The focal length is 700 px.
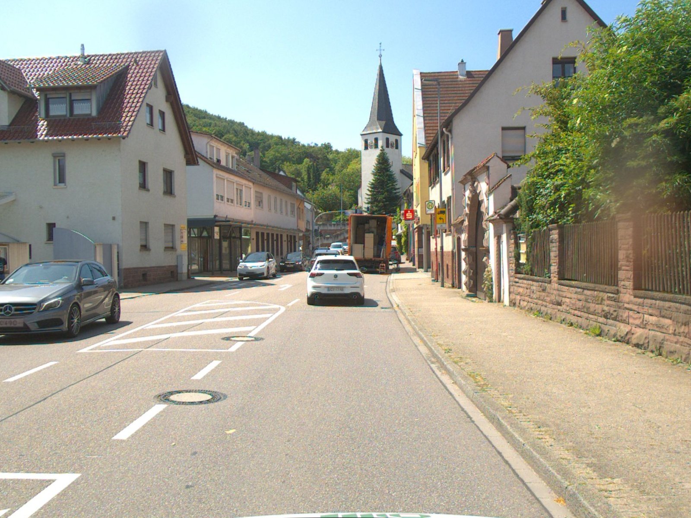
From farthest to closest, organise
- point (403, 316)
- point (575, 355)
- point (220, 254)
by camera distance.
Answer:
point (220, 254), point (403, 316), point (575, 355)

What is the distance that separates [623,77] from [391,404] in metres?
6.95

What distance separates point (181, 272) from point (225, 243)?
46.4ft

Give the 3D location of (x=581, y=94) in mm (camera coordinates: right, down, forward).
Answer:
(3764, -2500, 11139)

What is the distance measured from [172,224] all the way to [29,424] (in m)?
33.7

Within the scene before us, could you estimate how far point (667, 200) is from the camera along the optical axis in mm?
10743

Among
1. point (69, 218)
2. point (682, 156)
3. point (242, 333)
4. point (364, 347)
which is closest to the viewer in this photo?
point (682, 156)

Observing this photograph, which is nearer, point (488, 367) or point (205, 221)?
point (488, 367)

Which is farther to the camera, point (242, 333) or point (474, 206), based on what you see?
point (474, 206)

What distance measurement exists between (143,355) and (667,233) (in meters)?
7.65

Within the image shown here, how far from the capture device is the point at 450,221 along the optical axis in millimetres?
28761

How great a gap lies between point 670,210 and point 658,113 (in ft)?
4.74

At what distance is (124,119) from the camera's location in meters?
33.0

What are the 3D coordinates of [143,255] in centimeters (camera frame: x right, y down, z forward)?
(-1015, -16, 3495)

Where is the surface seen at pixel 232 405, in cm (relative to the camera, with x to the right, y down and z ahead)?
(-117, 144, 721)

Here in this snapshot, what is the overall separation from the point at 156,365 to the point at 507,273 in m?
11.0

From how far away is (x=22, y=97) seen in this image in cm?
3381

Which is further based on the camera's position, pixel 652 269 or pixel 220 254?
pixel 220 254

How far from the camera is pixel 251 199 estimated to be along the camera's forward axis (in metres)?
55.7

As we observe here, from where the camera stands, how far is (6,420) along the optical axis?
6.35 metres

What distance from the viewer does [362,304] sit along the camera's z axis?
68.4 ft

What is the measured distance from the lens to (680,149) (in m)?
10.5

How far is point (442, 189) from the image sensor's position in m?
32.7
